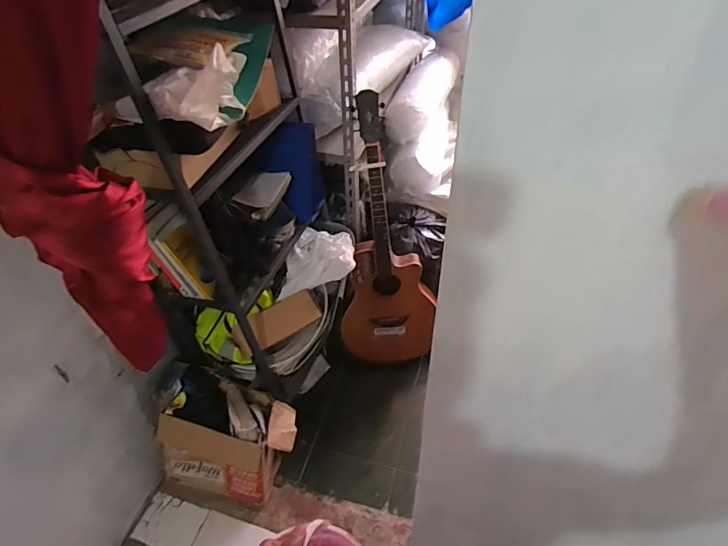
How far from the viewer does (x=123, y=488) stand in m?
1.37

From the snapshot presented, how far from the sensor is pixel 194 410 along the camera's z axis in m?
1.43

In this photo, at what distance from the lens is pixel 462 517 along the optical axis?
2.881ft

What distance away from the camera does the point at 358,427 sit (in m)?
1.72

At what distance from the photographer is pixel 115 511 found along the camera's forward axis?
1368 mm

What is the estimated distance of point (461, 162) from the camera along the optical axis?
39.2 centimetres

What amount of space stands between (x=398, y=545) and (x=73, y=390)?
1018 millimetres

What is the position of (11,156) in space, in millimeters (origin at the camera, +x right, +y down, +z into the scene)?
(-402, -134, 517)

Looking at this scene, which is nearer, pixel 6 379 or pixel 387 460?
pixel 6 379

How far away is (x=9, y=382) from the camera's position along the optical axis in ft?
3.14

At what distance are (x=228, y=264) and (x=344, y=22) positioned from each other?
2.565 feet

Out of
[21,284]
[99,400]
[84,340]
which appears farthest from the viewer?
[99,400]

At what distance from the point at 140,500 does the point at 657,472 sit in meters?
1.45

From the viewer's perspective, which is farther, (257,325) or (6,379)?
(257,325)

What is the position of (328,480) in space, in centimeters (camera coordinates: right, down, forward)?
(-12.5, 72.6, 161.0)

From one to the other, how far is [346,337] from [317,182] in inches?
23.46

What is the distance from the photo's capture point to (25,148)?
51.2 centimetres

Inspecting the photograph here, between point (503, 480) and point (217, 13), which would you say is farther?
point (217, 13)

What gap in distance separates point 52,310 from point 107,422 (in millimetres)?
462

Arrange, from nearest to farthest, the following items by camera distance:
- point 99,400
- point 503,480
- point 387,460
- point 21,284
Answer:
point 503,480 → point 21,284 → point 99,400 → point 387,460

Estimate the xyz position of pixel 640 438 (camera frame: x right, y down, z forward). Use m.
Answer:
(0.340, 0.203, 0.571)

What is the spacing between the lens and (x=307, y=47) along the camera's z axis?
1.59 metres

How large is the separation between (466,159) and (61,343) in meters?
1.03
